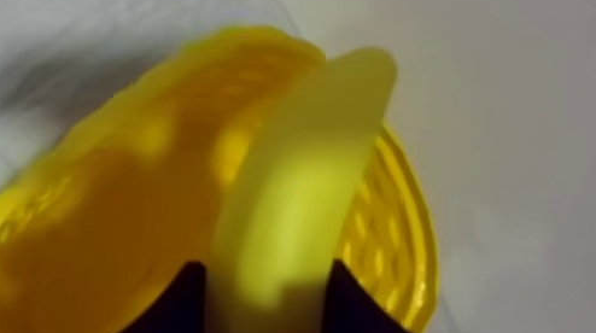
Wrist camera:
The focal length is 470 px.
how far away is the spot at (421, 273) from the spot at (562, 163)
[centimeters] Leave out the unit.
10

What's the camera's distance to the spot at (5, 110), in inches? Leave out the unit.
8

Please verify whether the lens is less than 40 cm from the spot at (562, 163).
Yep.

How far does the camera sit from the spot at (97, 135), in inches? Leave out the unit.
9

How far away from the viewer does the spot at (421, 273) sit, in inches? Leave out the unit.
9

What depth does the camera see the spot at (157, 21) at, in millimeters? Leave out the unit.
246

